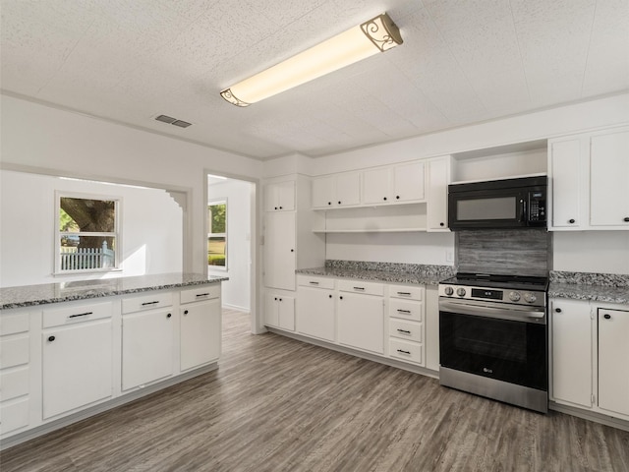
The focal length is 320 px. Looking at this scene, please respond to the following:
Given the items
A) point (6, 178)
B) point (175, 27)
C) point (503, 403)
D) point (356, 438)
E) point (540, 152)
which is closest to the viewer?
point (175, 27)

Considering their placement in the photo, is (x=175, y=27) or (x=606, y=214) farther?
(x=606, y=214)

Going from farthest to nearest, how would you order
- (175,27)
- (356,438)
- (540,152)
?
(540,152) → (356,438) → (175,27)

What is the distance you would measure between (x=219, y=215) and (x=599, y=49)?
5.69m

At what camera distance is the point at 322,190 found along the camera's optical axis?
4340 millimetres

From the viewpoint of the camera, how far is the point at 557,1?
1.55 metres

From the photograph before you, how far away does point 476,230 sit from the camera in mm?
3176

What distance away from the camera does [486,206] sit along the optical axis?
293 centimetres

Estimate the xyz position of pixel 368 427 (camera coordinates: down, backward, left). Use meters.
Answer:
(1.37, -2.28, -0.38)

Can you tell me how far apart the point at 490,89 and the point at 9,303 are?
12.0 feet

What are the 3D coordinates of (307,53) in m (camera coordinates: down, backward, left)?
(-1.12, -1.96, 0.05)

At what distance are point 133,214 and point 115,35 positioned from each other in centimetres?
457

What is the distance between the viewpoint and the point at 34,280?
4707mm

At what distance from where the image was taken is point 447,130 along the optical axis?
3.30 metres

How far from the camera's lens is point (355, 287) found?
3598 mm

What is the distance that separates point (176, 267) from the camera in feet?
21.0

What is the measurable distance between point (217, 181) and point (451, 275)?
456 cm

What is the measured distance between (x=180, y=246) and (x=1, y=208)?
2.66 metres

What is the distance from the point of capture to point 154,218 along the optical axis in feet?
20.0

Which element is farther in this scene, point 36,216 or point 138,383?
point 36,216

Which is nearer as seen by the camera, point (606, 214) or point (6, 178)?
point (606, 214)

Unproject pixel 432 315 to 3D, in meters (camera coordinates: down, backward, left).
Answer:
(0.76, -3.06, -1.14)

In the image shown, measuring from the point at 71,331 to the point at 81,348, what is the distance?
0.15 meters
